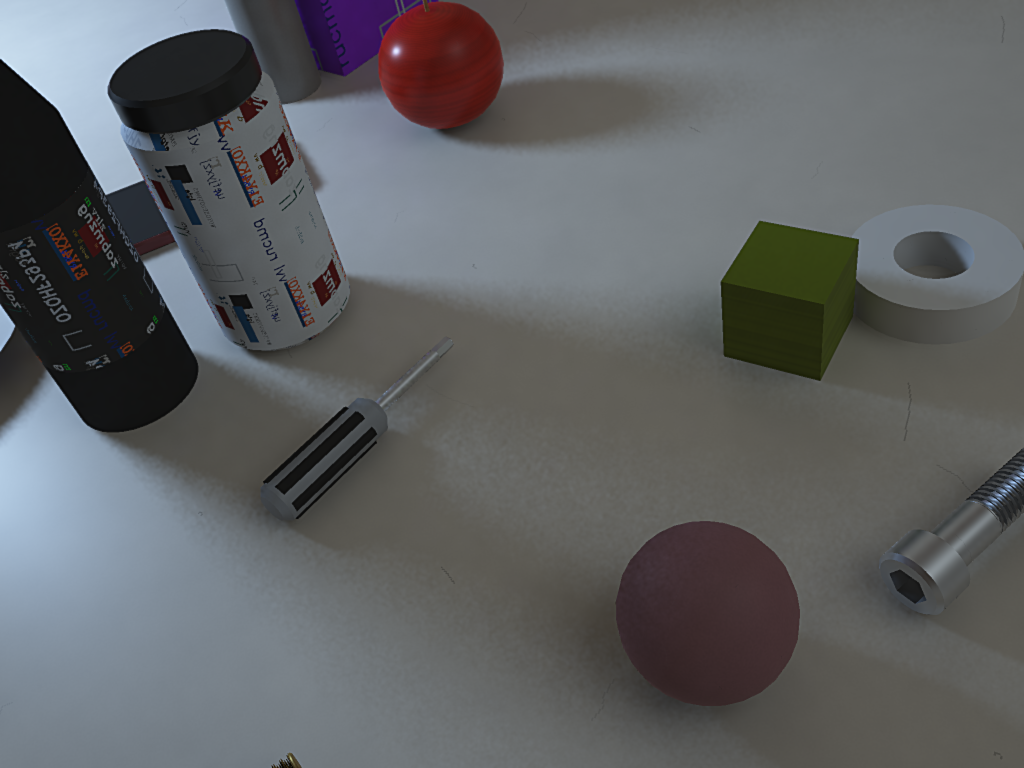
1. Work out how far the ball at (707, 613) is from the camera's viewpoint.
28.9 centimetres
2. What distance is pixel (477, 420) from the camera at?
43.3 centimetres
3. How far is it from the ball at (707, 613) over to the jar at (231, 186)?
26.3 centimetres
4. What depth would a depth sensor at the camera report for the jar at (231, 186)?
41.9 centimetres
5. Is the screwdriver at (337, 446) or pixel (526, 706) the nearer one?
pixel (526, 706)
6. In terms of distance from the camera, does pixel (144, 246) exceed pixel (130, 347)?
yes
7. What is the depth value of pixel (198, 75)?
40.2 centimetres
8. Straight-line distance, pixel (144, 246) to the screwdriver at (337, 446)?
23.0 centimetres
